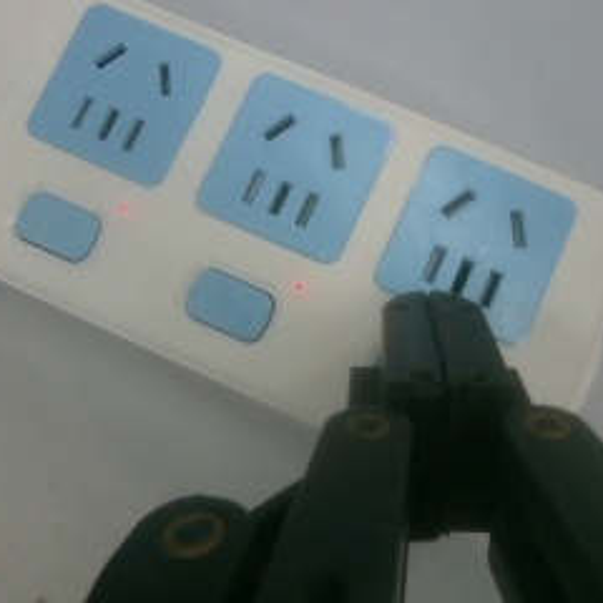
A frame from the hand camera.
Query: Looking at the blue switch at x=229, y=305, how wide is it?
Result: 1.1 centimeters
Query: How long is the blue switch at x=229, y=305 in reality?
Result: 1.8 centimeters
